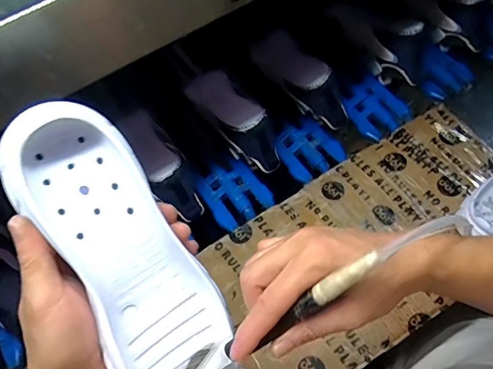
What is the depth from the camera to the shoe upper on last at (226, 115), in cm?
70.1
